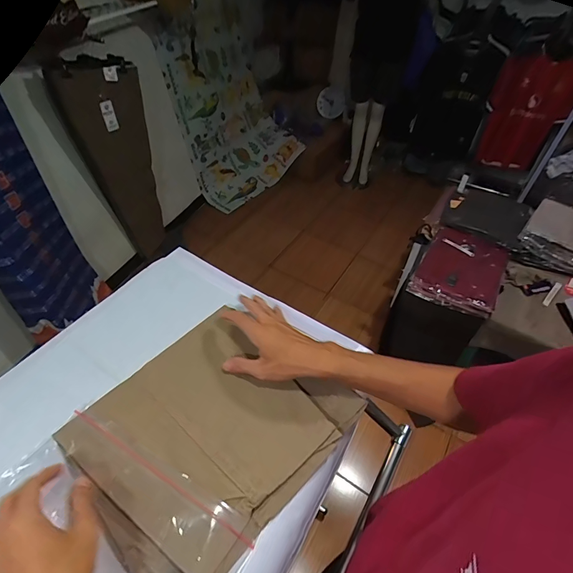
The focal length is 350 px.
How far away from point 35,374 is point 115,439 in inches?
6.35

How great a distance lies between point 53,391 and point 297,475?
0.35m

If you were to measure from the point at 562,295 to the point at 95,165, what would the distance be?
6.468 feet

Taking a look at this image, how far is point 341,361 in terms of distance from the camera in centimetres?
45.9

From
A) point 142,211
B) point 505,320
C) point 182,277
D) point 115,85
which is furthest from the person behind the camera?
point 142,211

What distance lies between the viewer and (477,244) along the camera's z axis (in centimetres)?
139.6

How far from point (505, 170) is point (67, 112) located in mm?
2356

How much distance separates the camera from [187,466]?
0.43m

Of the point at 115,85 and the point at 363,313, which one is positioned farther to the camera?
the point at 363,313

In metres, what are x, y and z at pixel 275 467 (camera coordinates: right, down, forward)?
(-0.013, 0.219, 0.434)

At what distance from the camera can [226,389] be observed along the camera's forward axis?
0.51 m

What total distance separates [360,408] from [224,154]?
87.74 inches

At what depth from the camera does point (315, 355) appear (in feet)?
1.53

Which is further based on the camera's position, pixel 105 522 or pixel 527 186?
pixel 527 186

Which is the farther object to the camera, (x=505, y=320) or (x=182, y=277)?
(x=505, y=320)

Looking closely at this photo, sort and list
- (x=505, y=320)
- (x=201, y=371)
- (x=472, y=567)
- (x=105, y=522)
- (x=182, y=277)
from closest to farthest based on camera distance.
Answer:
(x=472, y=567) < (x=105, y=522) < (x=201, y=371) < (x=182, y=277) < (x=505, y=320)

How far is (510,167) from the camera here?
2.14 meters

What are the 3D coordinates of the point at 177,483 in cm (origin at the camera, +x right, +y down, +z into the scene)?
(-12.7, 22.8, 41.3)

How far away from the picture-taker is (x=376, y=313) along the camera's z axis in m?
1.92

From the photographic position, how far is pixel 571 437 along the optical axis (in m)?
0.22

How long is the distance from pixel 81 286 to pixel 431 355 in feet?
4.97

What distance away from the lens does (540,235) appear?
52.15 inches

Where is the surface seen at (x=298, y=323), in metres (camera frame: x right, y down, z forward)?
(0.019, 0.060, 0.584)
